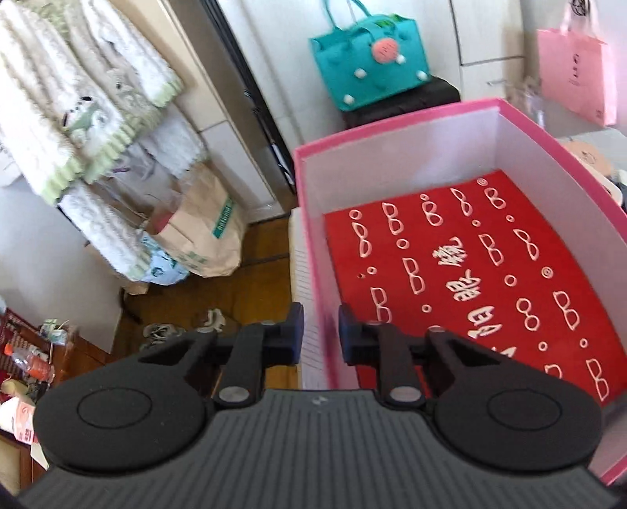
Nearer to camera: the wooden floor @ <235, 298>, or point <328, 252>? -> point <328, 252>
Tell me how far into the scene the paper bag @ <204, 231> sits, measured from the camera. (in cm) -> 95.4 cm
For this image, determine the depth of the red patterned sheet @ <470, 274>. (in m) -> 0.224 m
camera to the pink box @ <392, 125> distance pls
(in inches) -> 9.6 in
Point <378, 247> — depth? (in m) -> 0.264 m
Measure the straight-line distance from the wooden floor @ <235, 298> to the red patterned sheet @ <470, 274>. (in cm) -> 108.2 cm
